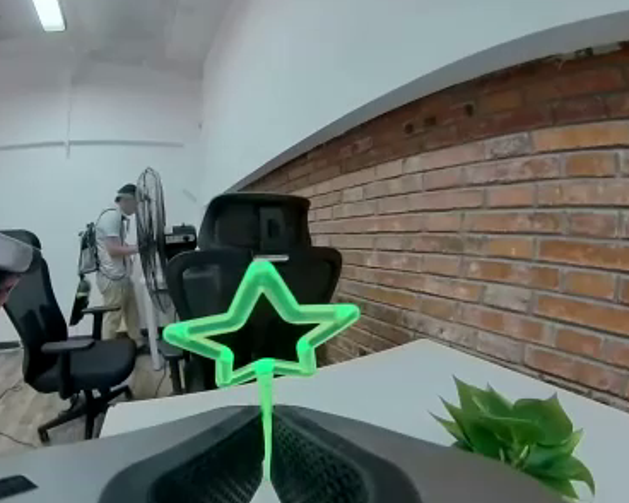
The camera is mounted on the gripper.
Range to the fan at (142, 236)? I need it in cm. 107.0
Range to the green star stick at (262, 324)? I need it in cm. 76.4
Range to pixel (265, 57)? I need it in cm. 130.0
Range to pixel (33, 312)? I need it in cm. 78.8
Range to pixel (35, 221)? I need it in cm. 175.7
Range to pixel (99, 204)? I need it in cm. 217.8
